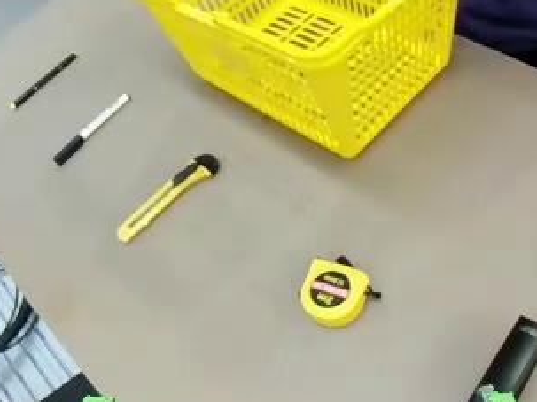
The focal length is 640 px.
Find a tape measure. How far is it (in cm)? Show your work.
Position in the image: (337, 291)
Opposite edges: (312, 265), (357, 316)
Apparent size = √((357 - 312)² + (316 - 265)²) = 68 px
True size ≈ 6.6 cm
Depth = focal length × true size / apparent size = 640 × 6.6 / 68 = 62.1 cm
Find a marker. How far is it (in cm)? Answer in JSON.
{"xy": [89, 130], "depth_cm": 84.3}
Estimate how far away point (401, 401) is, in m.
0.538
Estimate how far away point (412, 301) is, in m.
0.591
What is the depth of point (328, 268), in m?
0.608
